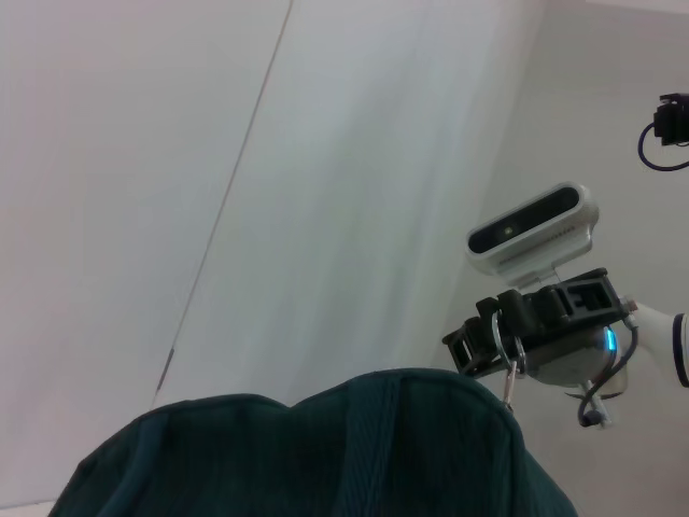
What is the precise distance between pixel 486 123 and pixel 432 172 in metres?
0.353

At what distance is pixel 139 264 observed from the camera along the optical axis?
1.929 feet

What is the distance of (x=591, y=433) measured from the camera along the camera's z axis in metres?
1.556

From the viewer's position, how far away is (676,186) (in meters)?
1.634

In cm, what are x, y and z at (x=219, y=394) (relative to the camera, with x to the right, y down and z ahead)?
(-13.8, 15.5, 76.6)

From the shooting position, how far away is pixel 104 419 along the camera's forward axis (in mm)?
600

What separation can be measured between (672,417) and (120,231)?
141.6cm

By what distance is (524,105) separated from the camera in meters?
1.785

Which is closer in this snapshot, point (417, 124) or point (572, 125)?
point (417, 124)

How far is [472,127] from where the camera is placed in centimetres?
146.4

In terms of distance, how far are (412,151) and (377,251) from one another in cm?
19.2

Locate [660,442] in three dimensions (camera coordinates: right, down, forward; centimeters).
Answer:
(74.1, 41.4, 152.2)

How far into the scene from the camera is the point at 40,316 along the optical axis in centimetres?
50.3

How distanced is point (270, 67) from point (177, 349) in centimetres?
31.2

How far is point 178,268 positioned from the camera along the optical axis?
64.0 cm

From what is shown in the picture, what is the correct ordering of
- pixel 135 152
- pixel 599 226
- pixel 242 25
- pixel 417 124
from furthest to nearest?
pixel 599 226
pixel 417 124
pixel 242 25
pixel 135 152

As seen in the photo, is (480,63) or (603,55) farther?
(603,55)

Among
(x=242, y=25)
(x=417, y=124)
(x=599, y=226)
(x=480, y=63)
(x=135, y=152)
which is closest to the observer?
(x=135, y=152)

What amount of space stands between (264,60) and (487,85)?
0.925m

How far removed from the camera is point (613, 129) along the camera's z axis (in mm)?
1707

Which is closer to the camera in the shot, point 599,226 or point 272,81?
point 272,81

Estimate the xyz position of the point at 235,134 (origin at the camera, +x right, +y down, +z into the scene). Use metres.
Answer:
(-0.104, -0.131, 0.670)

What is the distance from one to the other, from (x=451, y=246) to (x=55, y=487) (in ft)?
3.778
